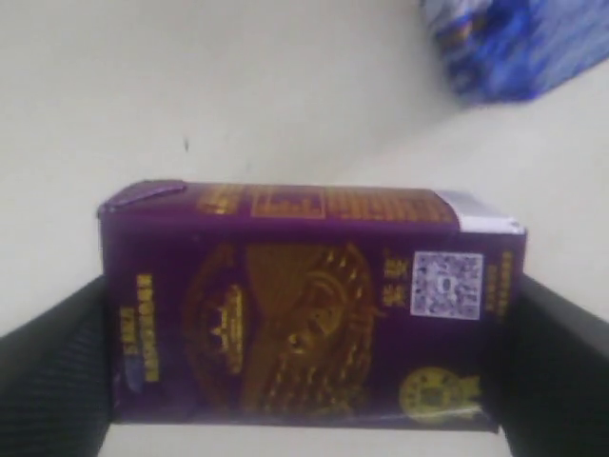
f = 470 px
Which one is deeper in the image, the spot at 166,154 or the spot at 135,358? The spot at 166,154
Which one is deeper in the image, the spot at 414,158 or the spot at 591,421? The spot at 414,158
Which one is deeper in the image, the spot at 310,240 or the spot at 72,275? The spot at 72,275
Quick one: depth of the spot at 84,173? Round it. About 21 cm
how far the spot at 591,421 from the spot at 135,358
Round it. About 7 cm
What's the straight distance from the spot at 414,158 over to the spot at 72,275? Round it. About 16 cm
